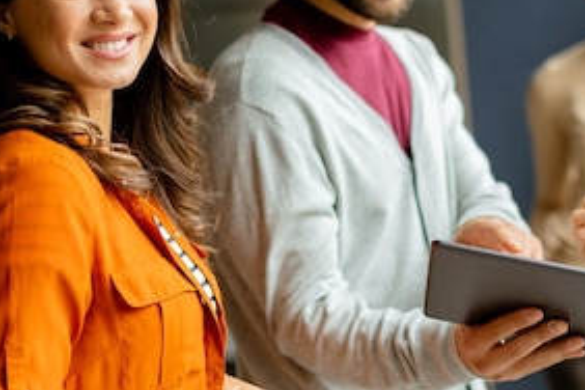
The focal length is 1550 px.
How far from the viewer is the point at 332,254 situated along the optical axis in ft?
5.95

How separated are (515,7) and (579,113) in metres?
2.06

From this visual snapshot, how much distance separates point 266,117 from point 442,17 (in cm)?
391

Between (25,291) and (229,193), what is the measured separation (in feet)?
1.76

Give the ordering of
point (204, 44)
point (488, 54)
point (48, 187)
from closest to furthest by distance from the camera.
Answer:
point (48, 187) → point (488, 54) → point (204, 44)

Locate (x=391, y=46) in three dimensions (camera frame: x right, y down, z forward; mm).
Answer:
(132, -199, 2072)

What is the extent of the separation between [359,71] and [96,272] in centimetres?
64

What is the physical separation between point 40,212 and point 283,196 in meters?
0.48

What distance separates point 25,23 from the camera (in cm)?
155

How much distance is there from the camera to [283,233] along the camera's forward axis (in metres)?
1.80

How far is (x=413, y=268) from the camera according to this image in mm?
1933

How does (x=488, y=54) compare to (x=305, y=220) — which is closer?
(x=305, y=220)

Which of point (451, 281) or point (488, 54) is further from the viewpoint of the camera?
point (488, 54)

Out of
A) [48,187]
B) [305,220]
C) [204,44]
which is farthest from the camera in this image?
[204,44]

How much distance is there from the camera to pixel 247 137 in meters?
1.85

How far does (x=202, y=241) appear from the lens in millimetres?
1711

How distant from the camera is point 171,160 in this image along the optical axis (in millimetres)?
1695

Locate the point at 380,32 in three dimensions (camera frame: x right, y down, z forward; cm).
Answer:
(12, -22, 210)

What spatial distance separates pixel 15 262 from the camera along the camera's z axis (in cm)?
136

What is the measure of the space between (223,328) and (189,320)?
8 centimetres

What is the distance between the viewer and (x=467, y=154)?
213 centimetres

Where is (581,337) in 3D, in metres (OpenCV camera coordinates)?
(0.32, 0.16, 1.68)

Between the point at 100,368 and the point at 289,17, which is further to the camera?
the point at 289,17
